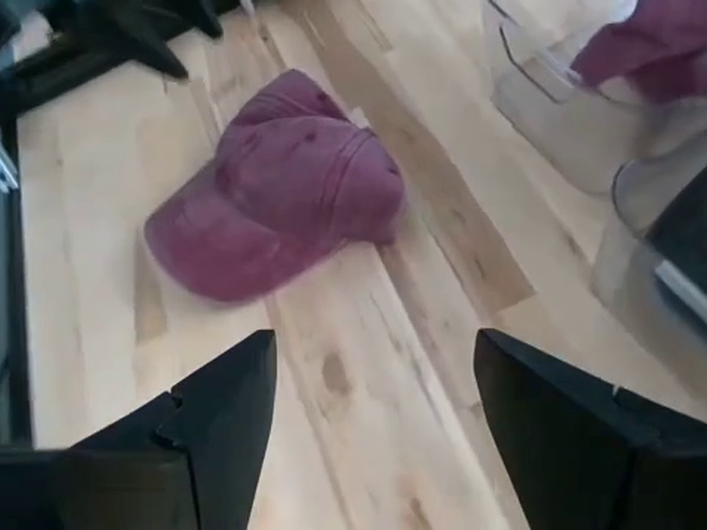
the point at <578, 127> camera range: 0.330 meters
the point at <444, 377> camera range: 0.327 meters
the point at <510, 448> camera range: 0.090 meters
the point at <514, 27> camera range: 0.310 meters
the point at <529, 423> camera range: 0.083 meters
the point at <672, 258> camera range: 0.278 meters
